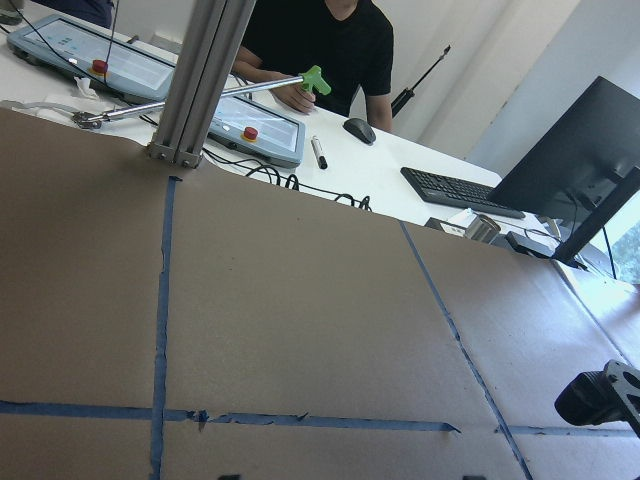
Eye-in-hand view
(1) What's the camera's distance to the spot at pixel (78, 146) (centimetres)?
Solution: 58.7 centimetres
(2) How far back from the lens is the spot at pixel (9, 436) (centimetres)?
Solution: 31.6 centimetres
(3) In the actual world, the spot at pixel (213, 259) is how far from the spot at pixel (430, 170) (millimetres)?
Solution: 1018 millimetres
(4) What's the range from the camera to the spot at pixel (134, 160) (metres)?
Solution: 0.615 metres
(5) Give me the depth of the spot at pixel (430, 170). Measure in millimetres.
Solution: 1417 millimetres
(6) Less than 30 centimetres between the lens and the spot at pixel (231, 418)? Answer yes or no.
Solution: No
